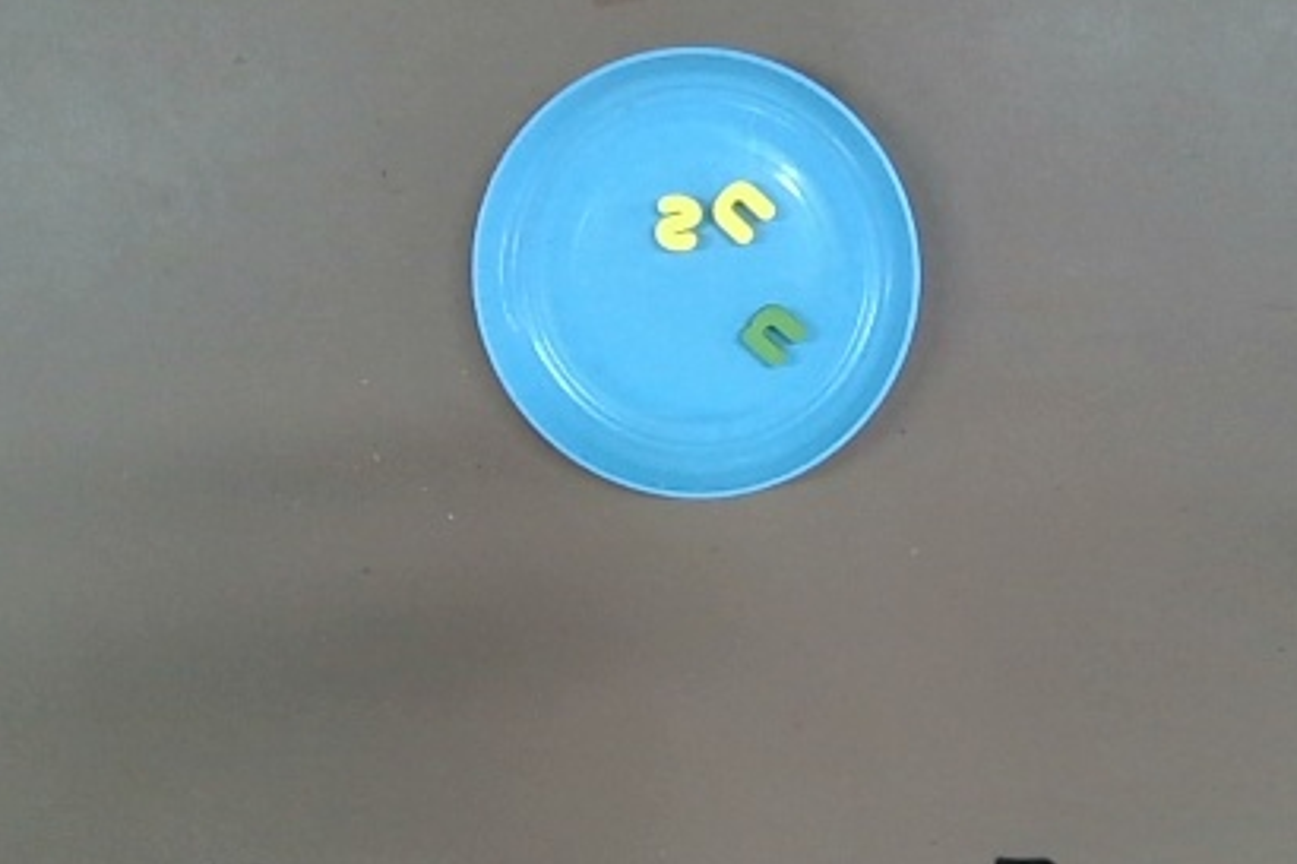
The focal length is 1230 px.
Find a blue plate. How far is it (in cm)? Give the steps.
Location: (618, 349)
Opposite edges: (697, 49), (697, 495)
Span in the image = 495 − 49 = 446 px
Physical span ≈ 19.7 cm
Depth = focal length × physical span / span in the image = 1230 × 19.7 / 446 = 54.3 cm
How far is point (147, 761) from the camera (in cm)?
62.4
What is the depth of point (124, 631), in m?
0.611
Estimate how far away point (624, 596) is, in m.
0.593
